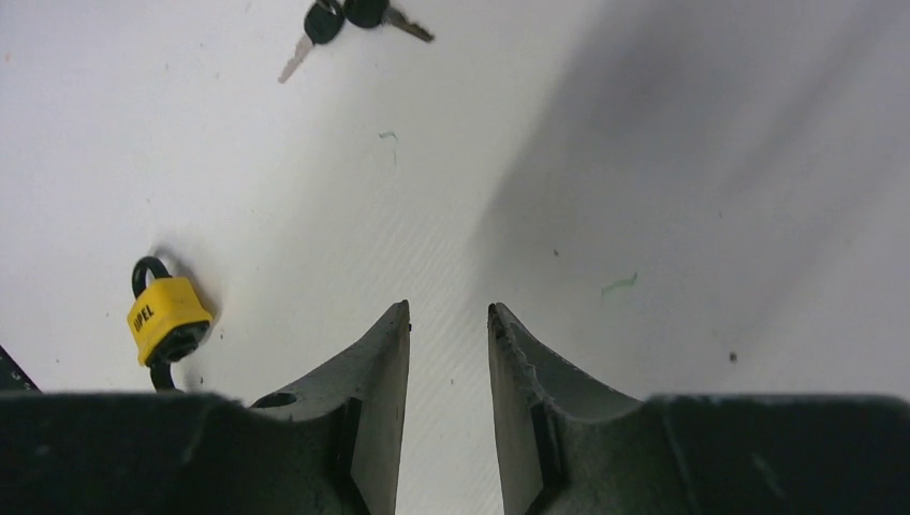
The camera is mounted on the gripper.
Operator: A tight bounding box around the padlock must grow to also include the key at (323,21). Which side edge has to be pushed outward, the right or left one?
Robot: right
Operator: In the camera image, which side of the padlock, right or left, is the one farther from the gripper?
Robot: left
